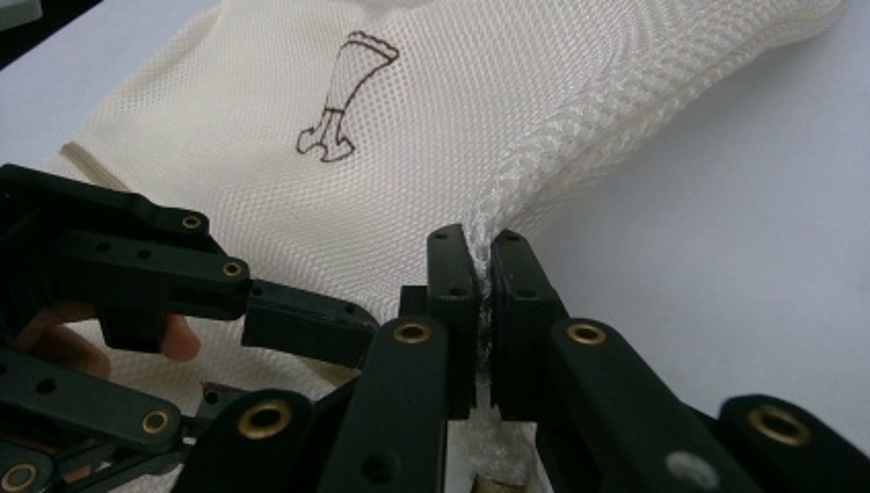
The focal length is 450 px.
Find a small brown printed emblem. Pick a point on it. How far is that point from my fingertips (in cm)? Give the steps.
Where the fingertips would meet: pixel (469, 280), depth ≈ 11.2 cm
Small brown printed emblem: pixel (339, 97), depth ≈ 24.1 cm
Ahead = object depth − fingertip depth = 24.1 − 11.2 = 12.9 cm
Right of the fingertips ≈ -6.0 cm
Down from the fingertips ≈ -9.0 cm
Straight-line distance = √(ahead² + right² + down²) = √(12.9² + (-6.0)² + (-9.0)²) = 16.8 cm
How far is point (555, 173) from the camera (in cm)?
11.7
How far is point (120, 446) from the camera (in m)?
0.099
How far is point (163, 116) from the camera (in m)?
0.292
